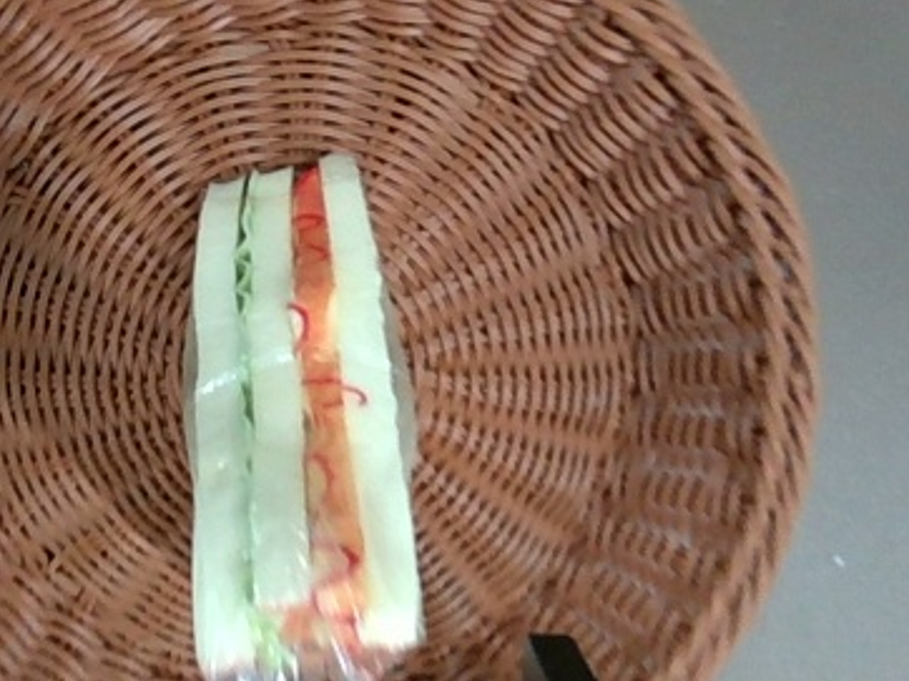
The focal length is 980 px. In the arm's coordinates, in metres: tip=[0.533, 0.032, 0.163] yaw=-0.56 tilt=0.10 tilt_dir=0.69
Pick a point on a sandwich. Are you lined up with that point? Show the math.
Sandwich: at (302, 435)
Spot straight below the gripper: (250, 567)
Error right in the picture ~ 0.011 m
Error up in the picture ~ 0.024 m
Picture right, in the arm's axes = (cos(yaw), sin(yaw)) = (cos(-0.56), sin(-0.56)) = (0.847, -0.531)
Picture up, in the arm's axes = (-sin(yaw), cos(yaw)) = (0.531, 0.847)
Move = error right * picture right + error up * picture up = 0.011 * (0.847, -0.531) + 0.024 * (0.531, 0.847) = (0.022, 0.014) m
Target = tip + move = (0.533, 0.032) + (0.022, 0.014) = (0.555, 0.046) m
Distance to move = sqrt(0.022**2 + 0.014**2) = 0.026 m
Lined up (within 0.02 m)? 0.026 >= 0.02, so no
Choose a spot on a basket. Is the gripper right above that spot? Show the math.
Basket: at (8, 222)
Spot straight below the gripper: (250, 567)
Error right in the picture ~ -0.078 m
Error up in the picture ~ 0.077 m
Picture right, in the arm's axes = (cos(yaw), sin(yaw)) = (cos(-0.56), sin(-0.56)) = (0.847, -0.531)
Picture up, in the arm's axes = (-sin(yaw), cos(yaw)) = (0.531, 0.847)
Move = error right * picture right + error up * picture up = -0.078 * (0.847, -0.531) + 0.077 * (0.531, 0.847) = (-0.025, 0.107) m
Target = tip + move = (0.533, 0.032) + (-0.025, 0.107) = (0.508, 0.139) m
Distance to move = sqrt((-0.025)**2 + 0.107**2) = 0.110 m
Lined up (within 0.02 m)? 0.110 >= 0.02, so no
